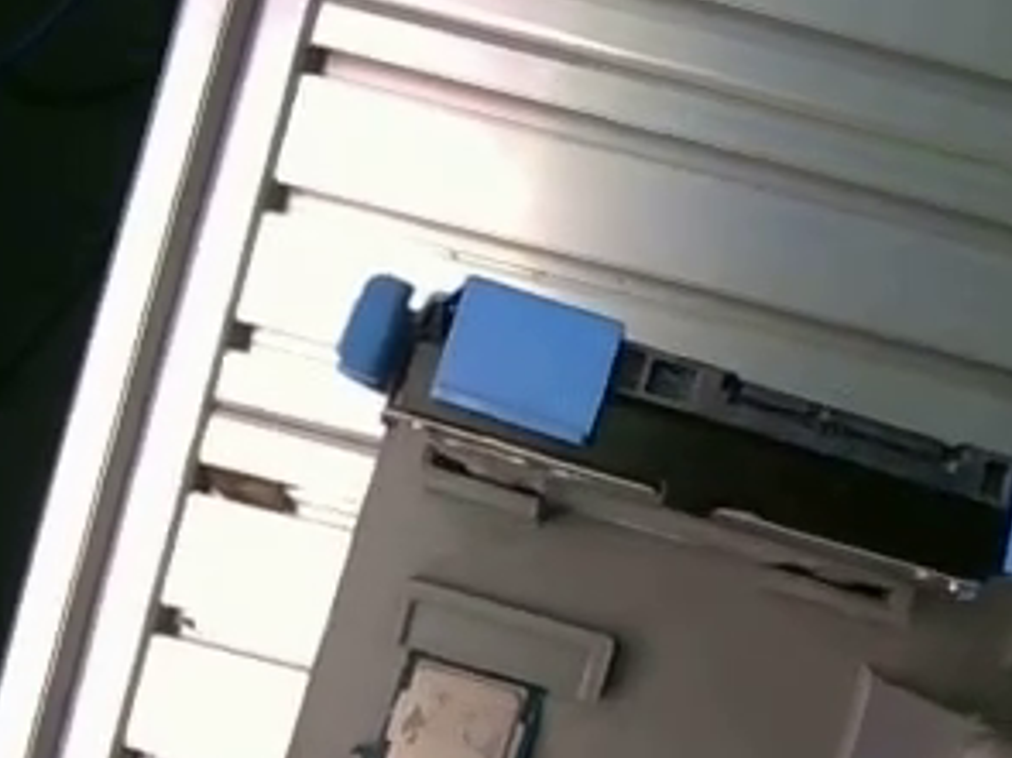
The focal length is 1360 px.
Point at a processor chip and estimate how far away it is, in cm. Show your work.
Position in the image: (451, 721)
Edge pixels: (389, 715), (521, 752)
Span in the image = sqrt((521 - 389)^2 + (752 - 715)^2) = 137 px
Actual span: about 3.6 cm
Distance from the camera = focal length * actual span / span in the image = 1360 * 3.6 / 137 = 35.7 cm
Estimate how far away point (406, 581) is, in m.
0.356
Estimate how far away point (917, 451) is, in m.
0.220
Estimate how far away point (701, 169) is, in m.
0.378
